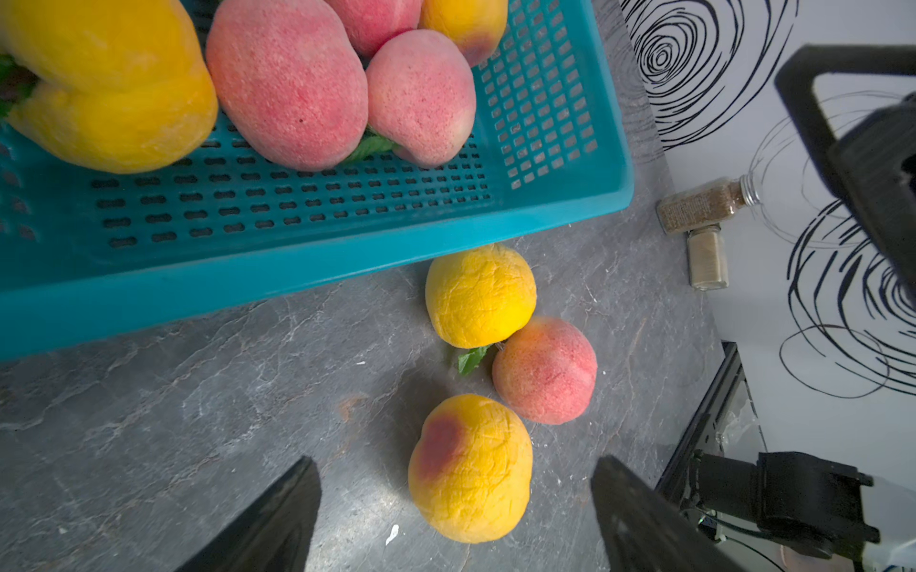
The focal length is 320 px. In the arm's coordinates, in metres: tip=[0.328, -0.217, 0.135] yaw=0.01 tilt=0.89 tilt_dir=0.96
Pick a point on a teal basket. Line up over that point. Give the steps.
Teal basket: pixel (125, 253)
Spot straight below the gripper: (334, 415)
Gap right in the picture ≈ -0.104 m
Gap up in the picture ≈ 0.078 m
Picture right, in the arm's axes = (cos(yaw), sin(yaw)) = (cos(0.01), sin(0.01)) = (1.000, 0.010)
Picture up, in the arm's axes = (-sin(yaw), cos(yaw)) = (-0.010, 1.000)
Move = gap right × picture right + gap up × picture up = -0.104 × (1.000, 0.010) + 0.078 × (-0.010, 1.000) = (-0.105, 0.077) m
Target = tip + move = (0.328, -0.217) + (-0.105, 0.077) = (0.223, -0.140) m
Distance to move = √((-0.105)² + 0.077²) = 0.130 m
Lined up to begin with (within 0.02 m)? 0.130 ≥ 0.02, so no
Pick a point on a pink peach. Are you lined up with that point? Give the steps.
Pink peach: pixel (545, 366)
Spot straight below the gripper: (334, 415)
Gap right in the picture ≈ 0.125 m
Gap up in the picture ≈ 0.027 m
Picture right, in the arm's axes = (cos(yaw), sin(yaw)) = (cos(0.01), sin(0.01)) = (1.000, 0.010)
Picture up, in the arm's axes = (-sin(yaw), cos(yaw)) = (-0.010, 1.000)
Move = gap right × picture right + gap up × picture up = 0.125 × (1.000, 0.010) + 0.027 × (-0.010, 1.000) = (0.125, 0.028) m
Target = tip + move = (0.328, -0.217) + (0.125, 0.028) = (0.453, -0.189) m
Distance to move = √(0.125² + 0.028²) = 0.128 m
Lined up (within 0.02 m)? 0.128 ≥ 0.02, so no
